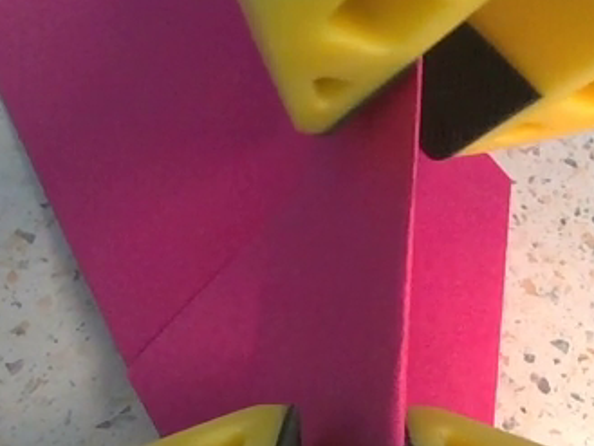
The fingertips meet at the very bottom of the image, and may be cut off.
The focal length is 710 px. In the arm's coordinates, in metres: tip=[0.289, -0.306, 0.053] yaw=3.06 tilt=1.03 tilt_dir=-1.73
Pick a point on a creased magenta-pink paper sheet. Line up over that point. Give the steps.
Creased magenta-pink paper sheet: pixel (266, 262)
Where the gripper would land: (345, 443)
Gap right in the picture ≈ -0.012 m
Gap up in the picture ≈ 0.031 m
Picture right, in the arm's axes = (cos(yaw), sin(yaw)) = (cos(3.06), sin(3.06)) = (-0.997, 0.082)
Picture up, in the arm's axes = (-sin(yaw), cos(yaw)) = (-0.082, -0.997)
Move = gap right · picture right + gap up · picture up = -0.012 · (-0.997, 0.082) + 0.031 · (-0.082, -0.997) = (0.009, -0.032) m
Target = tip + move = (0.289, -0.306) + (0.009, -0.032) = (0.298, -0.338) m
Distance to move = √(0.009² + (-0.032)²) = 0.033 m
Lined up before moving (within 0.02 m)? 0.033 ≥ 0.02, so no
